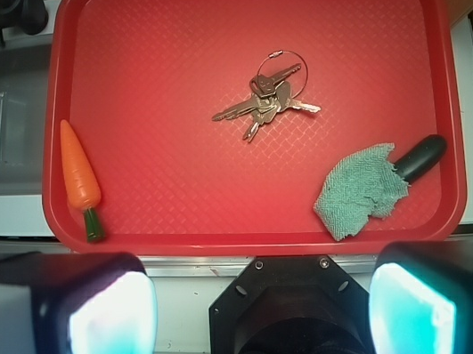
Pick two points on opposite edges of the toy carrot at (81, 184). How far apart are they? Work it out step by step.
True span ~ 12.3 cm
Opposite edges: (70, 124), (93, 241)
Span in the image = sqrt((93 - 70)**2 + (241 - 124)**2) = 119 px
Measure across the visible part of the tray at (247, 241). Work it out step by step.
True span ~ 41.2 cm
Opposite edges: (47, 112), (457, 101)
Span in the image = sqrt((457 - 47)**2 + (112 - 101)**2) = 410 px
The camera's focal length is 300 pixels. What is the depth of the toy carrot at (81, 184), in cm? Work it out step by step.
Distance from the camera = focal length * true span / span in the image = 300 * 12.3 / 119 = 31.0 cm
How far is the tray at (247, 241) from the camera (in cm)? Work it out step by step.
Distance from the camera = focal length * true span / span in the image = 300 * 41.2 / 410 = 30.1 cm
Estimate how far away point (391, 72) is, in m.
0.295
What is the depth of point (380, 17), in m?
0.302
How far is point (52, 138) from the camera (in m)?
0.293
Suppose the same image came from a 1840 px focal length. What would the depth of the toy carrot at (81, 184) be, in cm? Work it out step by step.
Distance from the camera = focal length * true span / span in the image = 1840 * 12.3 / 119 = 190.2 cm
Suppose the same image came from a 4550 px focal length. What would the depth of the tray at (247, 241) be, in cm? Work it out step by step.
Distance from the camera = focal length * true span / span in the image = 4550 * 41.2 / 410 = 457.2 cm
